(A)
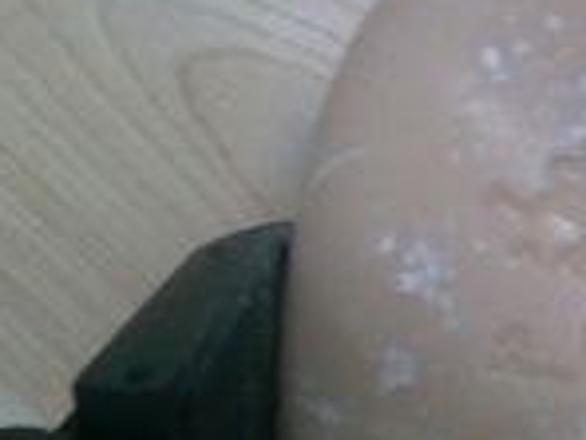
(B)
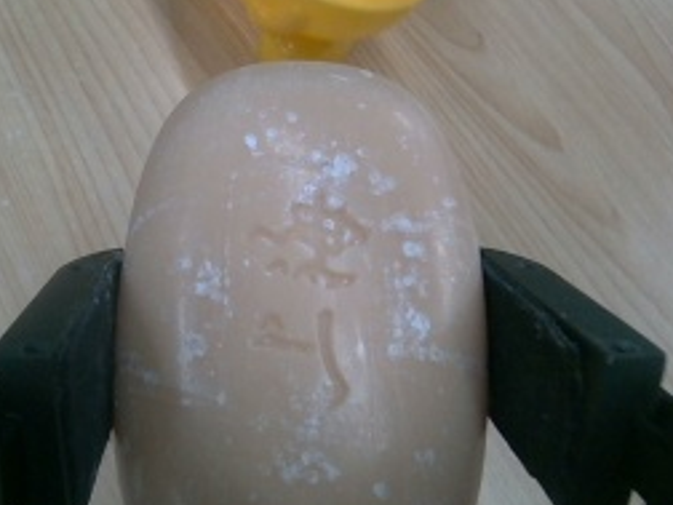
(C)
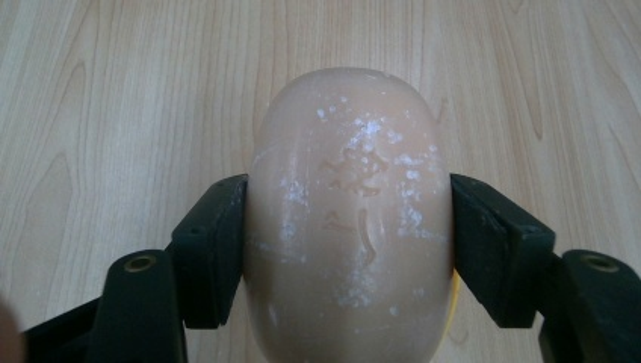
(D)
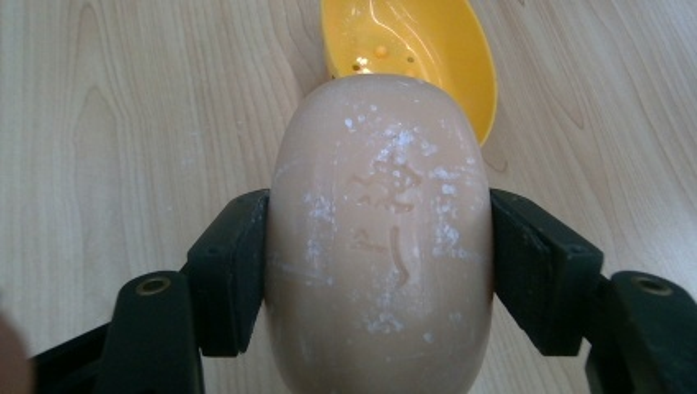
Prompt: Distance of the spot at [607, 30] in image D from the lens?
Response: ~253 millimeters

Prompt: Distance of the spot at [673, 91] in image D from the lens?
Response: ~243 millimeters

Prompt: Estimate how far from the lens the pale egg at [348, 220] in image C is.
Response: ~68 millimeters

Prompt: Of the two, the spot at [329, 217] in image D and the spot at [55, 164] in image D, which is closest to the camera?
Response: the spot at [329, 217] in image D

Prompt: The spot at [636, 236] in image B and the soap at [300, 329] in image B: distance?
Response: ~190 millimeters

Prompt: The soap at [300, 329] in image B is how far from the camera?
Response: ~69 millimeters

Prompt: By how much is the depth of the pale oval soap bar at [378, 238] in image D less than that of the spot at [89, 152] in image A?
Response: 55 millimeters

